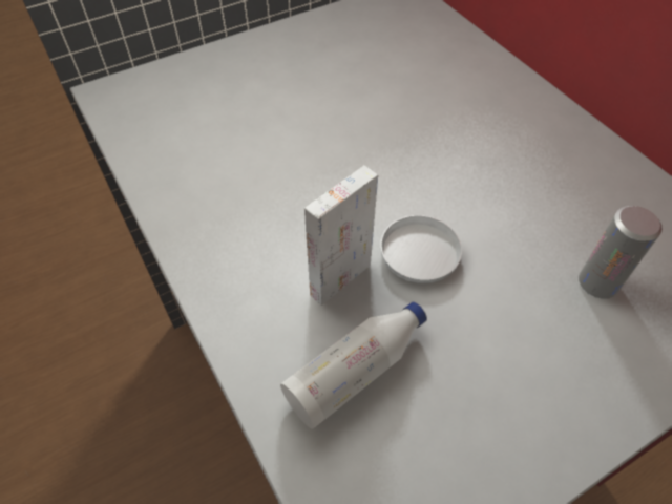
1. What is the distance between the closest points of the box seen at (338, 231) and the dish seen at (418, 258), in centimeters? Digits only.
1.6
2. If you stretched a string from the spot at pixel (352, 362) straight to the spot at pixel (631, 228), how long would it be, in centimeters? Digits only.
35.6
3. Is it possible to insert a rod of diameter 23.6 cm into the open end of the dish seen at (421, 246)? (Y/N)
N
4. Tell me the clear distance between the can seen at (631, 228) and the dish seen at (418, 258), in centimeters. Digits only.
15.9
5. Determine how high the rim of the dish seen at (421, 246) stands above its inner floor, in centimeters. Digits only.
1.5
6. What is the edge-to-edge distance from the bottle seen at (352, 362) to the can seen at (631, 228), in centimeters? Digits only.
22.5
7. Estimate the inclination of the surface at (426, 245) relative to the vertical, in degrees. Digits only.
90
